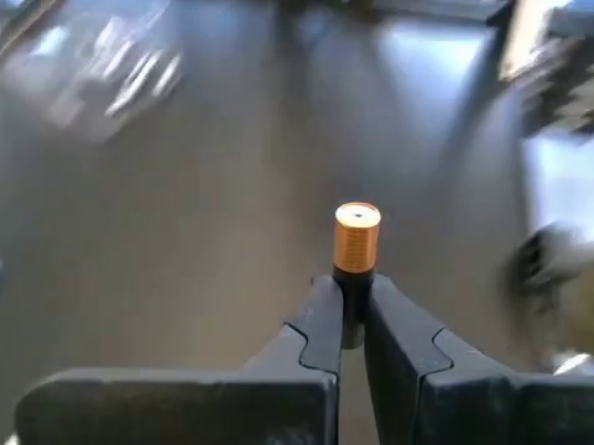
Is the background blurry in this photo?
Yes, it's blurry
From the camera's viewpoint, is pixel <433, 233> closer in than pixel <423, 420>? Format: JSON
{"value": false}
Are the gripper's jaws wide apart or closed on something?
Closed on something
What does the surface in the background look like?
A dark grey, slightly shiny surface
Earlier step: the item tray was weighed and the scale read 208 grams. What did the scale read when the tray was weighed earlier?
208 grams
